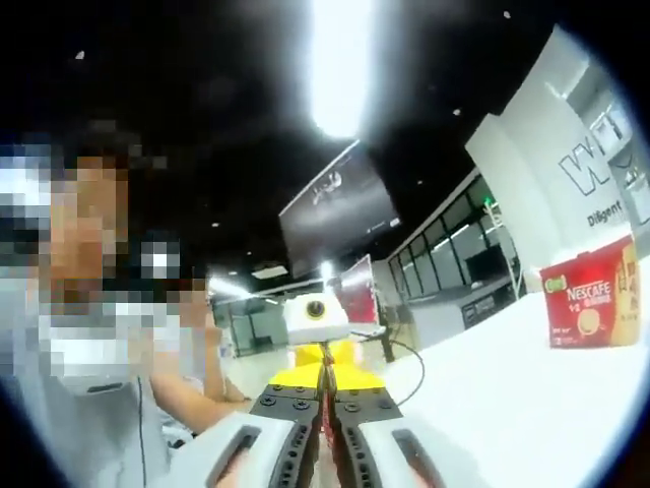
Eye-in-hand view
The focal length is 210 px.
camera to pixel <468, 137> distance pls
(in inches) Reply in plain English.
Pixel <468, 137> is at a depth of 81.6 in.
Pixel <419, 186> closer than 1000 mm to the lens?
No
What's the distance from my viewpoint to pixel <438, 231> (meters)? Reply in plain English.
Relative to the camera, pixel <438, 231> sits at a depth of 4.235 m.
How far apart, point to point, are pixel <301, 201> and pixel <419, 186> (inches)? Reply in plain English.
Taking depth into account, pixel <301, 201> and pixel <419, 186> are 115.1 in apart.
